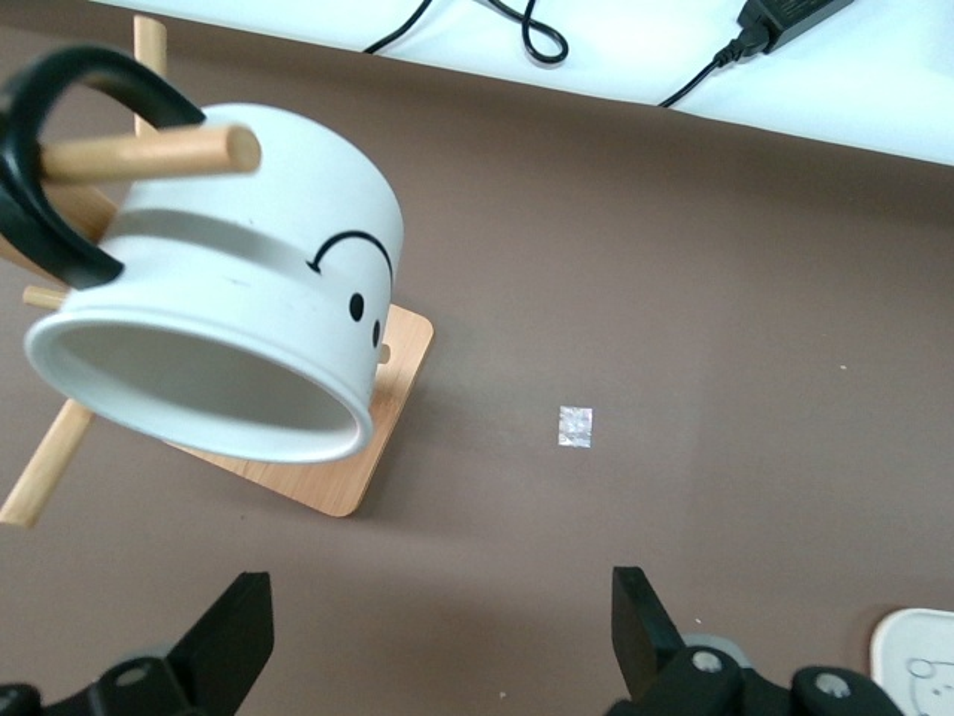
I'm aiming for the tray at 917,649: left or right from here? right
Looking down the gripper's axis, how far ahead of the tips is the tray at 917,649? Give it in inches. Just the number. 9.0
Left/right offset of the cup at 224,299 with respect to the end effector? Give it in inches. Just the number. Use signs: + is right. -2.1
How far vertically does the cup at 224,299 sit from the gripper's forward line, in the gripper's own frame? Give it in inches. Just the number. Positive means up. +3.1
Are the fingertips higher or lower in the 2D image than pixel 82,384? lower
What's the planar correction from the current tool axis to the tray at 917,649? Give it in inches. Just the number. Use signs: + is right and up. +12.5, -6.3
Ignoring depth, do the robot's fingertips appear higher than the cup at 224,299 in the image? no
